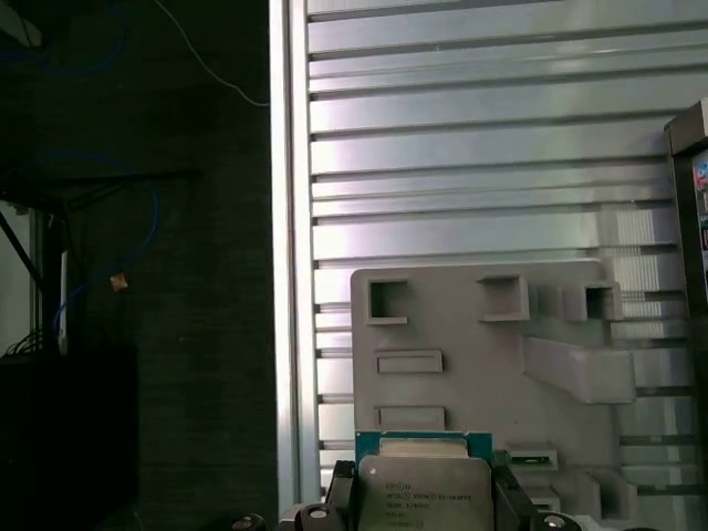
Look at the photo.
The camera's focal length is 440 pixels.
camera-to-grey plastic tray at (465,333) distance (inches): 14.7
the point at (65,309) to the point at (394,219) depth separation (inches): 25.4
the ribbed metal counter at (465,133) z distance from camera (inches): 15.5
the point at (379,226) compared to the point at (208,84), nearer: point at (379,226)
range to the point at (623,256) (inches): 14.7
camera range to the point at (569,105) (inches): 15.3
the point at (394,219) ↔ the ribbed metal counter at (465,133) distance (inches): 4.0
the point at (492,291) camera depth (inches): 14.7
